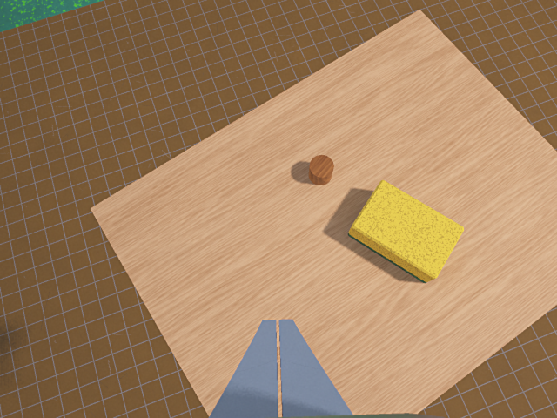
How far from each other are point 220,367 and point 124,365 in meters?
0.094

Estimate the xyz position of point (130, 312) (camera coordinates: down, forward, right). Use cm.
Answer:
(10.4, 44.5, -14.9)

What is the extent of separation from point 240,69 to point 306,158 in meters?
0.139

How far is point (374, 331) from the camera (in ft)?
1.424

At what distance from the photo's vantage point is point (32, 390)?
42.5 cm

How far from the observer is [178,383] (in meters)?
0.424

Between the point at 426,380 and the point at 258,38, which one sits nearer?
the point at 426,380

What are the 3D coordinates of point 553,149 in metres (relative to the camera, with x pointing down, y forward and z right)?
(-0.066, 0.488, 0.303)

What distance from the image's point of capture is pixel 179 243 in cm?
46.5

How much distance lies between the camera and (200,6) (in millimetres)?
558

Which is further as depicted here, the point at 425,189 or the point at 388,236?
the point at 425,189

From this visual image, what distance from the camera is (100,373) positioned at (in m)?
0.428

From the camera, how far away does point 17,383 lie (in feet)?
1.401

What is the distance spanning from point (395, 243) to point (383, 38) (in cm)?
26.5

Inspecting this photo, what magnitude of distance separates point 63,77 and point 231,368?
392mm

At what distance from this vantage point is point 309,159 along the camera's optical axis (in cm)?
49.1

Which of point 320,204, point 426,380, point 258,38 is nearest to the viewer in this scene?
point 426,380
